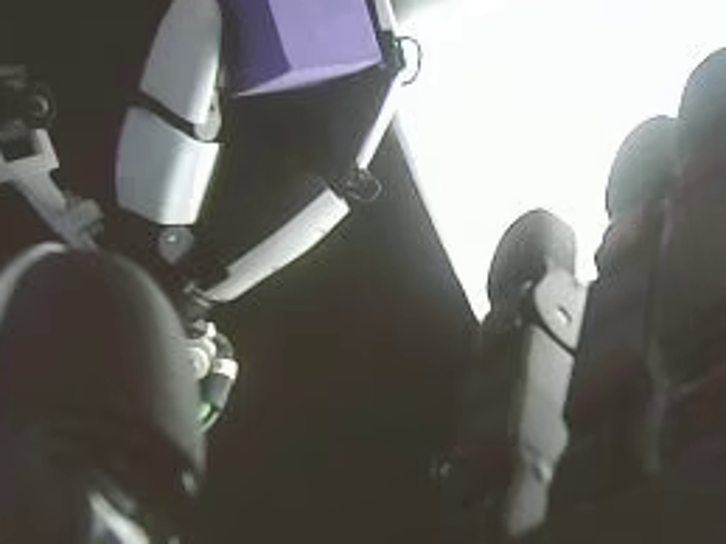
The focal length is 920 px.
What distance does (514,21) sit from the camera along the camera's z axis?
608 mm

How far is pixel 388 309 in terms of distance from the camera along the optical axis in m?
0.84

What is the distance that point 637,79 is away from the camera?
1.841 ft

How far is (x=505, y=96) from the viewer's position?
644 millimetres

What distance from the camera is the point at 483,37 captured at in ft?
2.08

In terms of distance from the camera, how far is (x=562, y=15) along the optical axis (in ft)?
1.91
